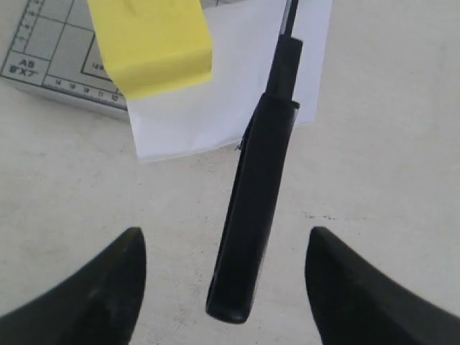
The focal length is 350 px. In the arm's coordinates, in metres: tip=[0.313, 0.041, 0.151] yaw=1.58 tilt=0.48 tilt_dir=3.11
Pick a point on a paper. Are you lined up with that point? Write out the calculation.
Paper: at (203, 118)
Going straight down, the gripper lands at: (224, 242)
Gap right in the image: about -0.013 m
Gap up in the image: about 0.076 m
Image right, in the arm's axes = (cos(yaw), sin(yaw)) = (cos(1.58), sin(1.58)) = (-0.009, 1.000)
Image up, in the arm's axes = (-sin(yaw), cos(yaw)) = (-1.000, -0.009)
Move = gap right * image right + gap up * image up = -0.013 * (-0.009, 1.000) + 0.076 * (-1.000, -0.009) = (-0.076, -0.014) m
New position = tip + move = (0.313, 0.041) + (-0.076, -0.014) = (0.237, 0.027) m
Distance to move = sqrt((-0.076)^2 + (-0.014)^2) = 0.077 m
Lined up (within 0.02 m)? 0.077 >= 0.02, so no
